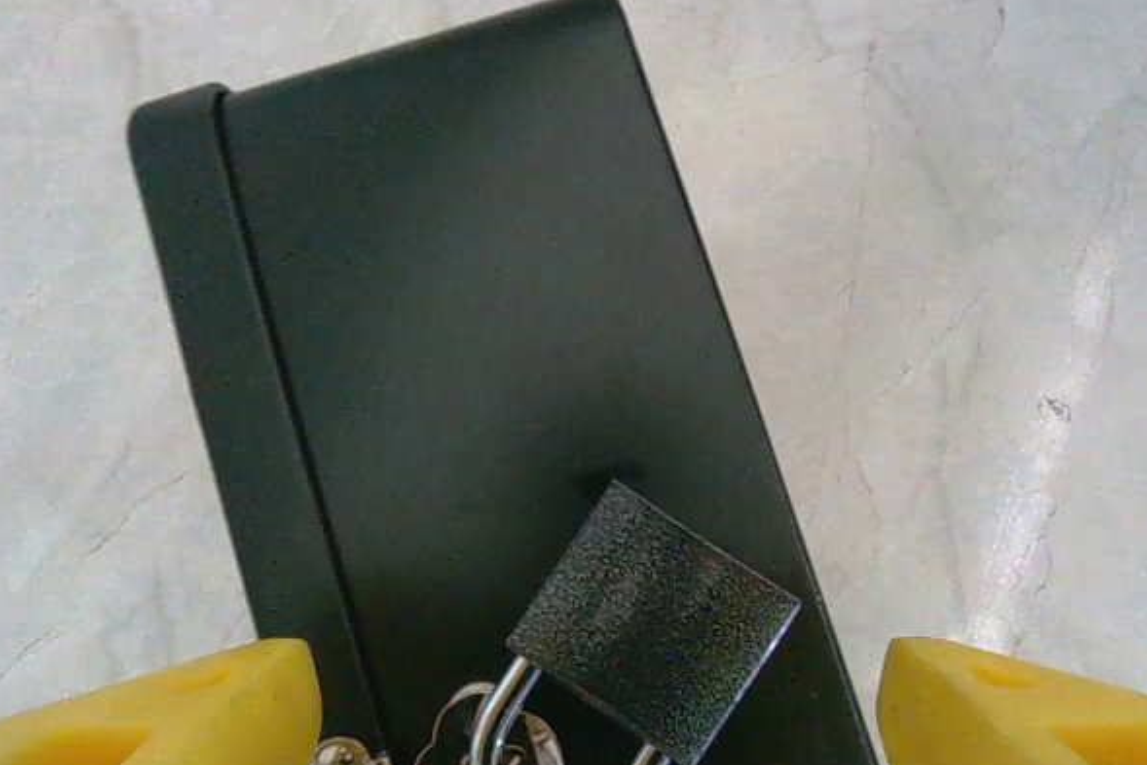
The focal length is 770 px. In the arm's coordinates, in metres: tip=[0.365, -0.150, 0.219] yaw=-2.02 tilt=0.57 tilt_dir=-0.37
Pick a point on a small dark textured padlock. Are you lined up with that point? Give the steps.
Small dark textured padlock: pixel (657, 627)
Spot straight below the gripper: (602, 660)
Gap right in the image ≈ 0.007 m
Gap up in the image ≈ 0.004 m
Image right, in the arm's axes = (cos(yaw), sin(yaw)) = (cos(-2.02), sin(-2.02)) = (-0.434, -0.901)
Image up, in the arm's axes = (-sin(yaw), cos(yaw)) = (0.901, -0.434)
Move = gap right × image right + gap up × image up = 0.007 × (-0.434, -0.901) + 0.004 × (0.901, -0.434) = (0.001, -0.008) m
New position = tip + move = (0.365, -0.150) + (0.001, -0.008) = (0.366, -0.158) m
Distance to move = √(0.001² + (-0.008)²) = 0.008 m
Lined up (within 0.02 m)? 0.008 < 0.02, so yes
